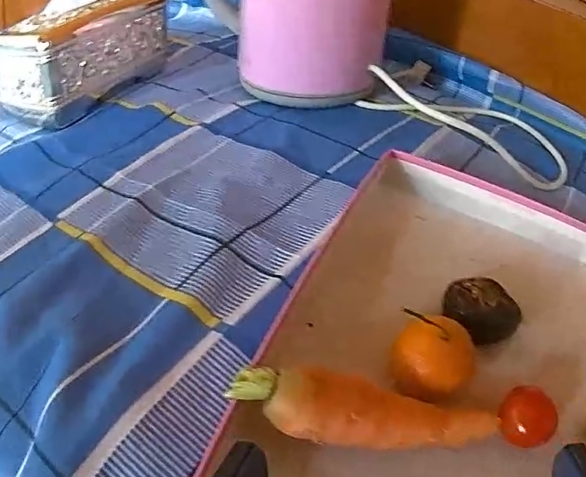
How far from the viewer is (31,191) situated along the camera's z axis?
0.34 metres

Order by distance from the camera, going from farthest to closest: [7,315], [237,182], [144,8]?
[144,8] → [237,182] → [7,315]

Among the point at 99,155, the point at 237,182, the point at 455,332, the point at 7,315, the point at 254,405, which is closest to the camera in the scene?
the point at 254,405

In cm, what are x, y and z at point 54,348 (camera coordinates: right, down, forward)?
(-12.7, 5.0, 22.3)

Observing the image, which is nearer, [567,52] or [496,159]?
[496,159]

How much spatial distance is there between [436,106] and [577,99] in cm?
17.7

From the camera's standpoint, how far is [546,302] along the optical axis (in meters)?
0.27

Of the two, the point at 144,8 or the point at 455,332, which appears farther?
the point at 144,8

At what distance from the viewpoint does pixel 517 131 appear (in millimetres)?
458

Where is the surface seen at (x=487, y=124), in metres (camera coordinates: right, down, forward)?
(0.195, -0.125, 0.462)

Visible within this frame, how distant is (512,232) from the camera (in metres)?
0.32

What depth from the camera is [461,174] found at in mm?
320

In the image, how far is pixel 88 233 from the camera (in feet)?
0.98

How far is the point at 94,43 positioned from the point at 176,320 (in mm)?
319

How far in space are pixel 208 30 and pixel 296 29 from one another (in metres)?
0.28

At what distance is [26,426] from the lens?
0.19m

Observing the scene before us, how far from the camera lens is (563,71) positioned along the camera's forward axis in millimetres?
465

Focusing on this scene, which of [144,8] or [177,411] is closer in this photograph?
[177,411]

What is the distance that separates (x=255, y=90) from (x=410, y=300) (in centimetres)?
28.4

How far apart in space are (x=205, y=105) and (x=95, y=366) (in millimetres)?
295

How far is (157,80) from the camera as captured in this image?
1.629ft

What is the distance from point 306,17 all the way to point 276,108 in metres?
0.09

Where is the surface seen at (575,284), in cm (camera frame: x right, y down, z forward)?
(19.1, 2.7, 28.4)
